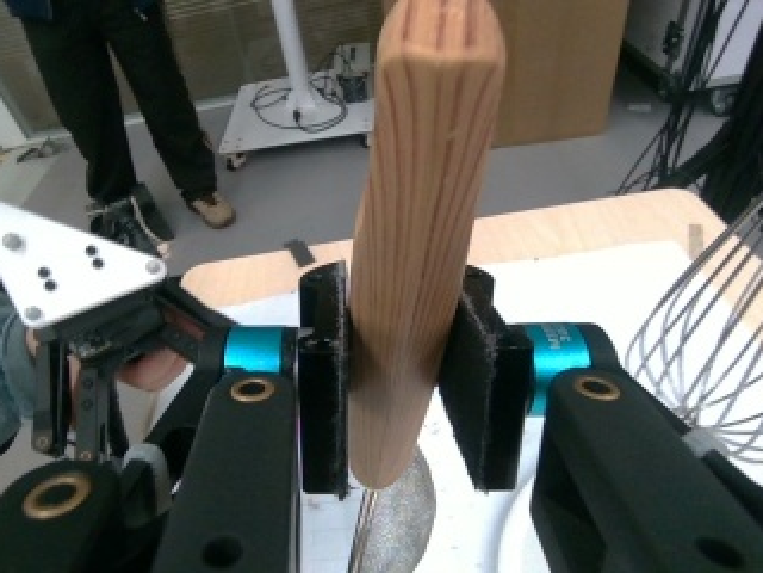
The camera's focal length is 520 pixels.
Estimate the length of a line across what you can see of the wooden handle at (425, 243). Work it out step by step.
Real size ≈ 1.6 cm
Endpoints: (357, 235), (465, 249)
Apparent size = √((465 - 357)² + (249 - 235)²) = 109 px
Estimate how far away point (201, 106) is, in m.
2.52
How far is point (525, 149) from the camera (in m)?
1.83
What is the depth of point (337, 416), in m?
0.08
